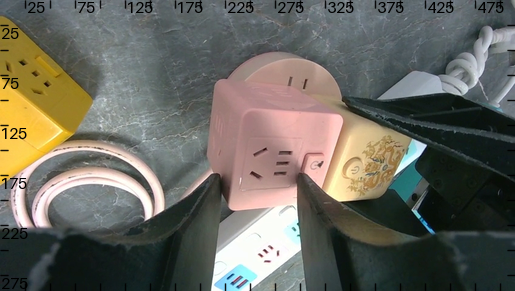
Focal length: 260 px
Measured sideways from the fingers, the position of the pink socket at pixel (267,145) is 0.5 centimeters to the right.
